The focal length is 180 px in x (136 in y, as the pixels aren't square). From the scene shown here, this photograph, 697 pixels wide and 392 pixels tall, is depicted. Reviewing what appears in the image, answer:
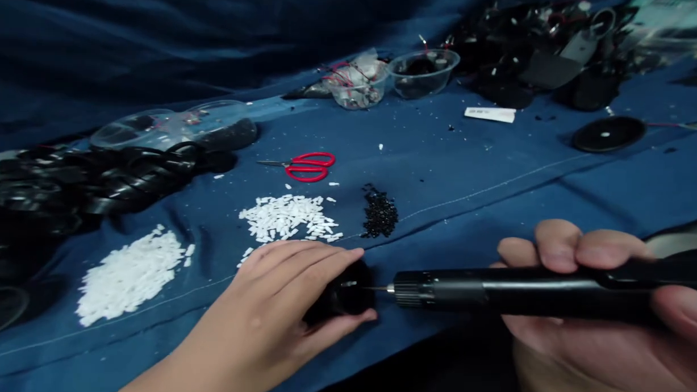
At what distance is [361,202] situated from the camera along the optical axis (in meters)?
0.248

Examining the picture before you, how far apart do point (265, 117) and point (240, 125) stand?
8.0 cm

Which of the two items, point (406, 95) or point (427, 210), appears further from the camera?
point (406, 95)

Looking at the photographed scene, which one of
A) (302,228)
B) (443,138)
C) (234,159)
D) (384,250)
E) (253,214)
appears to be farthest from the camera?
(234,159)

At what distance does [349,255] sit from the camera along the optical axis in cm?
15.6

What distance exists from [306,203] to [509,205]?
0.871 feet

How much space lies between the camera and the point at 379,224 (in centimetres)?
21.8

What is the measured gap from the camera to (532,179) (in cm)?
21.0

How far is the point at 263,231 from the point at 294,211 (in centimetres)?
5.1

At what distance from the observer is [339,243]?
220 mm

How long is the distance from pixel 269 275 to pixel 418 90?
48.6 cm

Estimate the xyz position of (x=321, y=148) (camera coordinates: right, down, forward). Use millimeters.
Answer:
(-48, -114, 330)

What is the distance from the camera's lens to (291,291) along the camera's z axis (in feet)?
0.433

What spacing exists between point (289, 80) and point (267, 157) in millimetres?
262

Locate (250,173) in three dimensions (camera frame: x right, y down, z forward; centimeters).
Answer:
(-16.3, -5.1, 32.2)

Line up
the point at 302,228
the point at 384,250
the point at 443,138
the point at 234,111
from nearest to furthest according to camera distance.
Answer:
the point at 384,250 < the point at 302,228 < the point at 443,138 < the point at 234,111

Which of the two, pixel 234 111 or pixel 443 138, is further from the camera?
pixel 234 111

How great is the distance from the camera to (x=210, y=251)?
24.2 centimetres

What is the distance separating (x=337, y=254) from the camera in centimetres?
15.6

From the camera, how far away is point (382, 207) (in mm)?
232

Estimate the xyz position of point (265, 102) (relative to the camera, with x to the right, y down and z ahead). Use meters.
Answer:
(-0.206, -0.314, 0.474)

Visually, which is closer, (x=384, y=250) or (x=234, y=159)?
(x=384, y=250)

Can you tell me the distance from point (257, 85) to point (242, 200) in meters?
0.345
